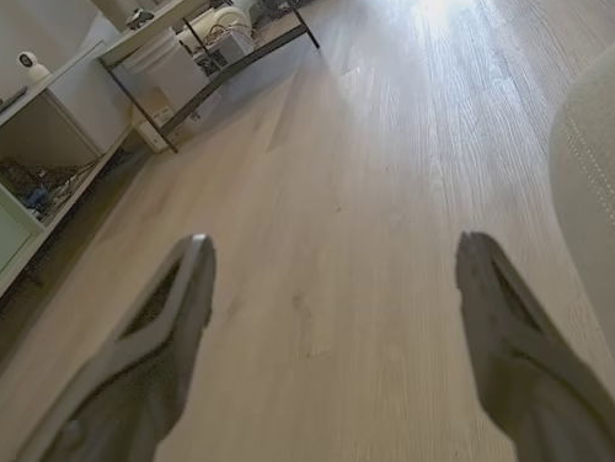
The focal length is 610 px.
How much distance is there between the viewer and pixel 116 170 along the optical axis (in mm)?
2767

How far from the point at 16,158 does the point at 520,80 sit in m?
1.917

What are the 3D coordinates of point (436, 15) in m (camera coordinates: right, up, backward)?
(0.390, 0.651, -1.767)

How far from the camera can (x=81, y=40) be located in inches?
113.73

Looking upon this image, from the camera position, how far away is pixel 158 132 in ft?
7.586

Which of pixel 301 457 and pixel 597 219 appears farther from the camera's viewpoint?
pixel 301 457

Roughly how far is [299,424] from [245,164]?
3.417ft

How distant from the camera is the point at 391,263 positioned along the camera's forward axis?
1.005m

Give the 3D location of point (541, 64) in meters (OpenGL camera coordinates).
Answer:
(0.471, 0.332, -1.176)

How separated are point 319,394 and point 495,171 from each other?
1.506 ft

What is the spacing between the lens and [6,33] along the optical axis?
251.8cm

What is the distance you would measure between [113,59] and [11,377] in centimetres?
114.6

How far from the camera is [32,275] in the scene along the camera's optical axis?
7.234 ft

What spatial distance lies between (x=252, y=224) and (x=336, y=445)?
0.728m

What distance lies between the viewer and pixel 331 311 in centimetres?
101.2

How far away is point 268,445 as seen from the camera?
0.880 meters

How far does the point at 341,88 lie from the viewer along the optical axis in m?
1.794

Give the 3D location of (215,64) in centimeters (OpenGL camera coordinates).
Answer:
(-41.2, 74.8, -268.7)

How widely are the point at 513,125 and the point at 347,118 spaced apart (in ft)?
1.916
